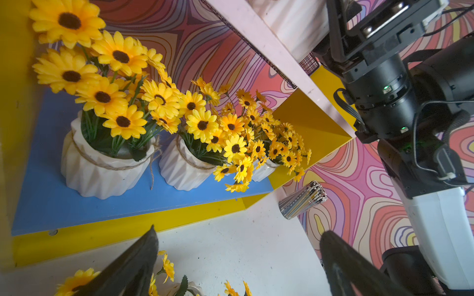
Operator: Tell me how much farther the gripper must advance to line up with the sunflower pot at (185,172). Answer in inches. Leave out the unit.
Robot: 6.2
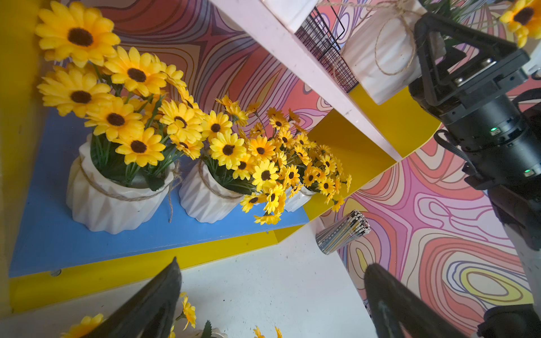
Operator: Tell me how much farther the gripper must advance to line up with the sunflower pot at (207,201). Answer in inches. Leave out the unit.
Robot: 6.2
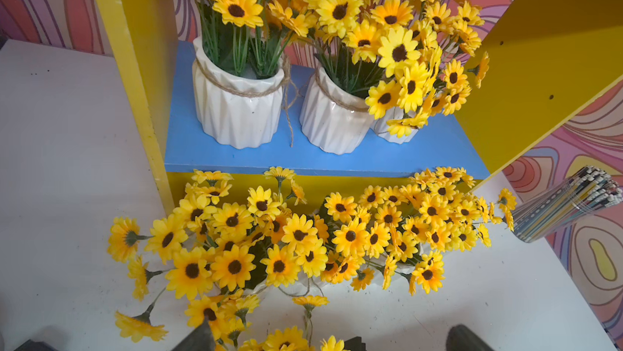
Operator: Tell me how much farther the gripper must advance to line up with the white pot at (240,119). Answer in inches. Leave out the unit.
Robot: 7.4
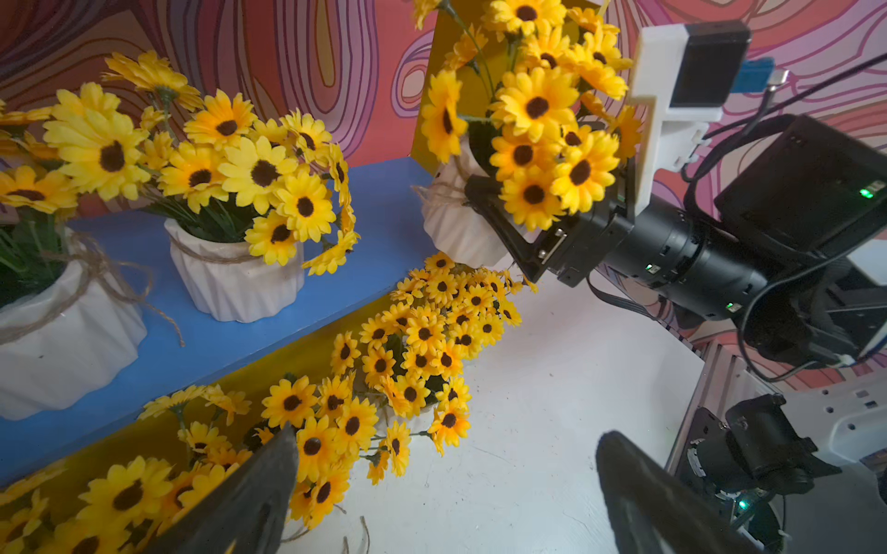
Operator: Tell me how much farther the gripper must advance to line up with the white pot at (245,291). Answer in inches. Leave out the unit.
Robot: 5.7
